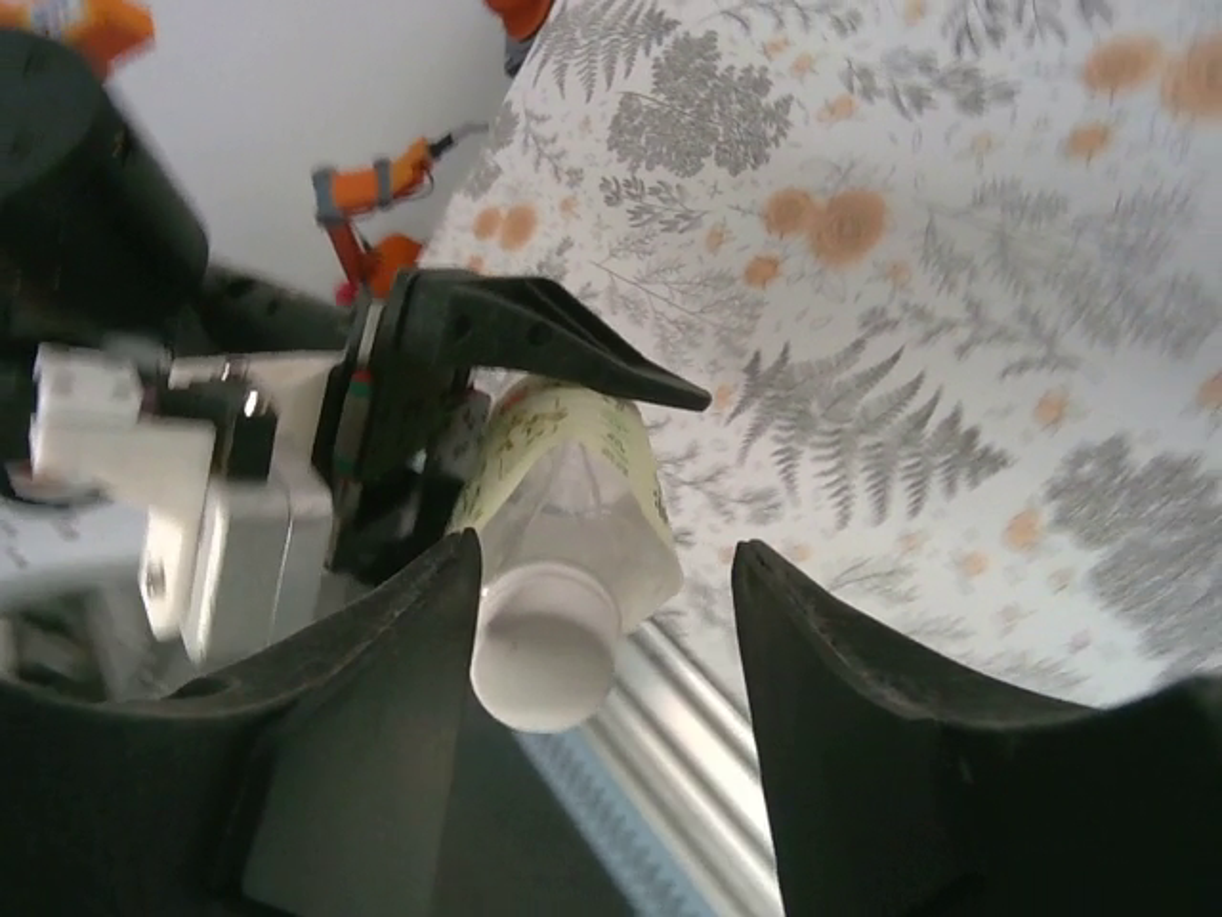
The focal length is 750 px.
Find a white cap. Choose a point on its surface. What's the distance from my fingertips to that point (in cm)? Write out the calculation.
Where the fingertips would meet: pixel (605, 552), depth: about 14.9 cm
White cap: pixel (545, 650), depth: about 14.7 cm
Ahead = object depth - fingertip depth = 14.7 - 14.9 = -0.2 cm
Right of the fingertips: about -1.2 cm
Down from the fingertips: about 1.9 cm
Straight-line distance = sqrt(ahead^2 + right^2 + down^2) = sqrt((-0.2)^2 + (-1.2)^2 + 1.9^2) = 2.3 cm
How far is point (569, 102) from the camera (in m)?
0.60
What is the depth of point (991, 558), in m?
0.35
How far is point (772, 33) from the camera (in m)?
0.49
